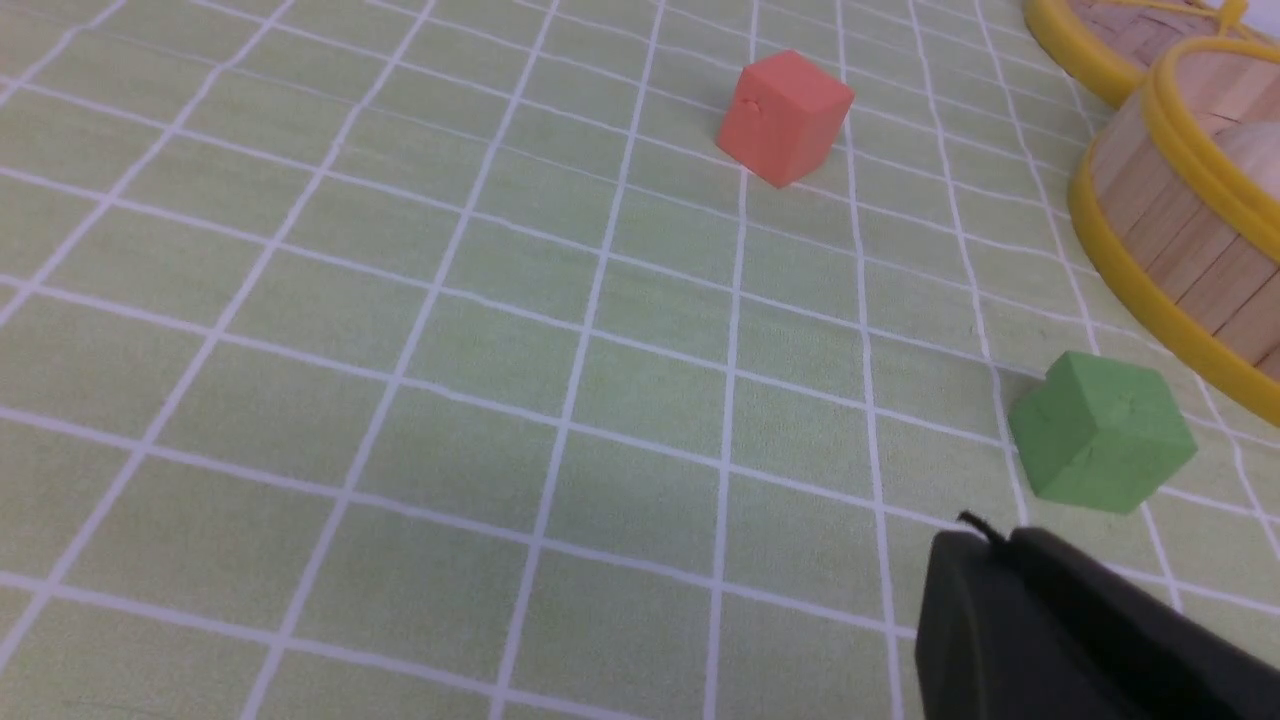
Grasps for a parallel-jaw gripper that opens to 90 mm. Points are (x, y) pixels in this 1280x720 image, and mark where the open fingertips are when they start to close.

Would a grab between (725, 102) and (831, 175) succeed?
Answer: Yes

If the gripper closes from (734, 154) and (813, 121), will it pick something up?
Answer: Yes

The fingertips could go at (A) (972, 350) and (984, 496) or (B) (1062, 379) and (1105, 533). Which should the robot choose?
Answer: B

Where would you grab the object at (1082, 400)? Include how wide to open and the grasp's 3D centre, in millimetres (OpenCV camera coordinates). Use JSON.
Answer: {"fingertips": [[984, 357], [1178, 558]], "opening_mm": 85, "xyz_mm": [138, 26, 291]}

